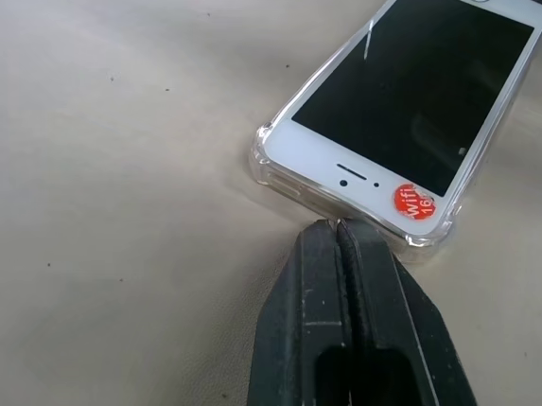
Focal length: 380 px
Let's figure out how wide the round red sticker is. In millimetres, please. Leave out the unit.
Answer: 12
